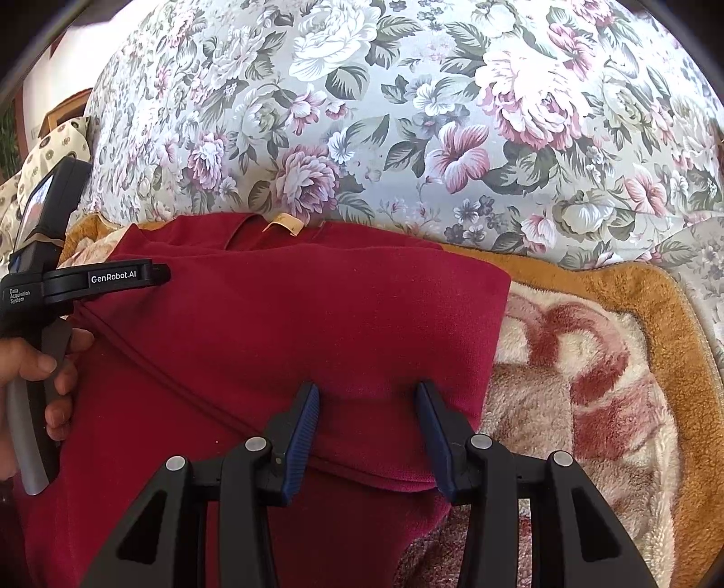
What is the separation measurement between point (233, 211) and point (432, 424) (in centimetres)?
32.6

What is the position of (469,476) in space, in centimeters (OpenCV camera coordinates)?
(3.0, 4.3, 6.6)

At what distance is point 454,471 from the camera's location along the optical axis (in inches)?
2.68

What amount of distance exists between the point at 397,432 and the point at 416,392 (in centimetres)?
1.9

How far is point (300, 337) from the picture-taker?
0.13m

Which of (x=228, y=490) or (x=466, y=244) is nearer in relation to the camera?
(x=228, y=490)

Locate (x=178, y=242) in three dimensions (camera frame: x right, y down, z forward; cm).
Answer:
(-20.9, -8.9, 25.6)

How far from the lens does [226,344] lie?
13.5 centimetres

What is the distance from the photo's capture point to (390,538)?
0.08m

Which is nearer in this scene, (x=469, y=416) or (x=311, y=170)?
(x=469, y=416)

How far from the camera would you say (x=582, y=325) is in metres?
0.15

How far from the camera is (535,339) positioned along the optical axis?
147 millimetres

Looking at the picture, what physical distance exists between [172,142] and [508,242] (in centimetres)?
46.4

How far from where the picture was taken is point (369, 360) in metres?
0.12

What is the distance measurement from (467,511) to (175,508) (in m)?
0.10

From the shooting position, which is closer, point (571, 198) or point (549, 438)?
point (549, 438)

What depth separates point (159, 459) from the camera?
0.10 m

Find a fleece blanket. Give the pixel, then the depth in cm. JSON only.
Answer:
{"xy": [588, 361], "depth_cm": 12.8}
